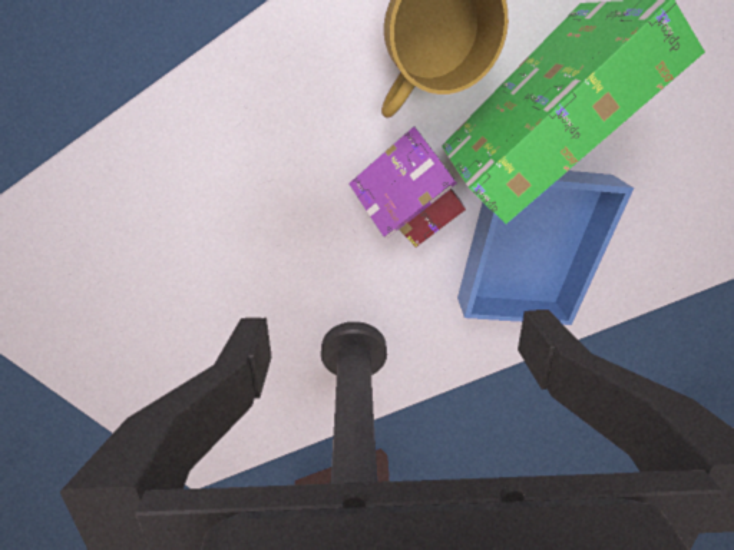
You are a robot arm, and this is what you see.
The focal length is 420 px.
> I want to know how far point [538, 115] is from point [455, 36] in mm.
128
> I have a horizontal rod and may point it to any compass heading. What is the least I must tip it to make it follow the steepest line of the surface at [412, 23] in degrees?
0
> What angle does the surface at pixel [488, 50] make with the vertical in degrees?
0
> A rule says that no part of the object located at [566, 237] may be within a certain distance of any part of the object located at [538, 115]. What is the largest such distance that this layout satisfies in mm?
9
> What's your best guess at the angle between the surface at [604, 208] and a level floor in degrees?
89
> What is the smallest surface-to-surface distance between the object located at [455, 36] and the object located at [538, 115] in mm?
40
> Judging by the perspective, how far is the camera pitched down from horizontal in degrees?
58
